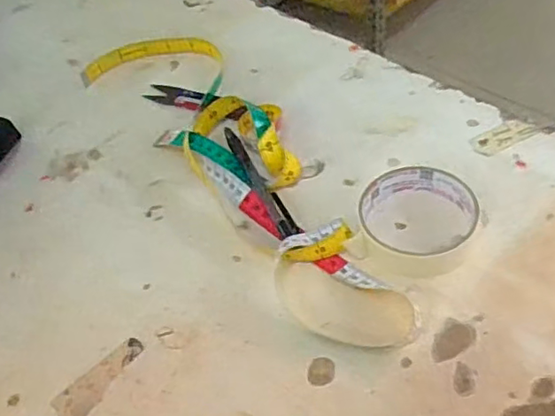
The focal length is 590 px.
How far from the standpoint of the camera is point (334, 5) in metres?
1.613

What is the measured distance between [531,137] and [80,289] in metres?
0.366

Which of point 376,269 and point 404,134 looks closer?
point 376,269

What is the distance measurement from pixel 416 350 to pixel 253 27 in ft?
1.298

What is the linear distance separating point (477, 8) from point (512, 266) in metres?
1.793

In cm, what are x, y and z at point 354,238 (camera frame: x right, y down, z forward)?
(5.4, 2.1, 41.2)

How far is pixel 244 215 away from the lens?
454 mm

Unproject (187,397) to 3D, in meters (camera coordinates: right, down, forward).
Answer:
(-0.056, 0.119, 0.371)

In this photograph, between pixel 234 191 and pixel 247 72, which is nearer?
pixel 234 191

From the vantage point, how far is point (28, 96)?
0.594 meters

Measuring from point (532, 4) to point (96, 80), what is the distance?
5.927 feet

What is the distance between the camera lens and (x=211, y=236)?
45.1 centimetres

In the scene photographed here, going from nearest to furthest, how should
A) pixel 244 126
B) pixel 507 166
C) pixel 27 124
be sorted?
pixel 507 166 → pixel 244 126 → pixel 27 124

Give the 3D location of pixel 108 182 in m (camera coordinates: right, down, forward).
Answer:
(-0.144, -0.021, 0.507)

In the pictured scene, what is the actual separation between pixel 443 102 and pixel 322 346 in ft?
0.813

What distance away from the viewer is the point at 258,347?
0.385 metres

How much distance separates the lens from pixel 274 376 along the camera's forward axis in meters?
0.370

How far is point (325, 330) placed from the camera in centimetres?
38.6

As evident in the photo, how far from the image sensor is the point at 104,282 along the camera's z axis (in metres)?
0.439

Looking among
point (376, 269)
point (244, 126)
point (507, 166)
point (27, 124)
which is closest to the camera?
point (376, 269)

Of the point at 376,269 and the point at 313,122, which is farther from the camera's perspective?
the point at 313,122

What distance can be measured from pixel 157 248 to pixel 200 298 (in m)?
0.061

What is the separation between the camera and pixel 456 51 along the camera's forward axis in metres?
1.984
